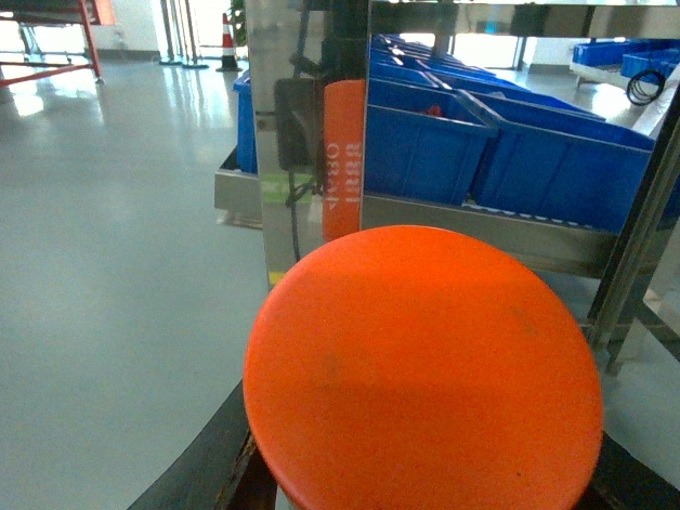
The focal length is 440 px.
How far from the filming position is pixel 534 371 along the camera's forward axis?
63mm

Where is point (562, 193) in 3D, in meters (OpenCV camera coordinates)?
(0.444, -0.124, 0.862)

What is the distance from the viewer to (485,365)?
6.3 centimetres

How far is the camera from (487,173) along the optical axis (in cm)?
83.7

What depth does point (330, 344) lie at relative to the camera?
0.064 meters

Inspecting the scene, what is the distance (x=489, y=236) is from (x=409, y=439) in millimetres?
838

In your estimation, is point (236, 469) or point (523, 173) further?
point (523, 173)

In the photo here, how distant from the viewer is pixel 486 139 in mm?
793

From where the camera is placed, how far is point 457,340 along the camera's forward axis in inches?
2.49

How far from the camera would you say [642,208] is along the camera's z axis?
29.86 inches

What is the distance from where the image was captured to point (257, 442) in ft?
0.198

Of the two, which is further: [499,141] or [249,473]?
[499,141]

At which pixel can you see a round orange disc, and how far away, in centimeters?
(427,374), 6.3 centimeters

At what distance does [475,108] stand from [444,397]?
950 millimetres

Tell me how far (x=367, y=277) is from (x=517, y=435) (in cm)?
3.1

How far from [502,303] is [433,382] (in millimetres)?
16

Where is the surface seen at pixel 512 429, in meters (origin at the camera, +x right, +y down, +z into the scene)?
(0.025, 0.025, 0.061)
